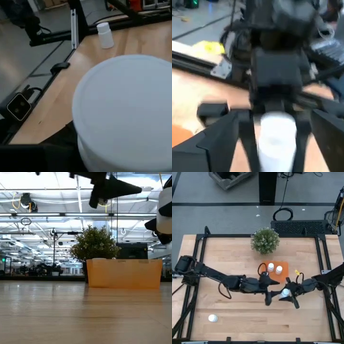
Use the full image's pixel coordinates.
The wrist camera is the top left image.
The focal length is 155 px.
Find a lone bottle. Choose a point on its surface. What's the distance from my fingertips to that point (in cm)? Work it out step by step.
Where the fingertips would meet: pixel (121, 113), depth ≈ 10.9 cm
Lone bottle: pixel (105, 35), depth ≈ 45.7 cm
Forward = object depth - fingertip depth = 45.7 - 10.9 = 34.8 cm
Right of the fingertips ≈ -1.3 cm
Down from the fingertips ≈ -17.3 cm
Straight-line distance = sqrt(forward^2 + right^2 + down^2) = sqrt(34.8^2 + (-1.3)^2 + (-17.3)^2) = 38.9 cm
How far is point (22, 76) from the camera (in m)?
2.347
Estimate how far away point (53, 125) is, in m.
0.284
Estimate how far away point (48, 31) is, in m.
0.709
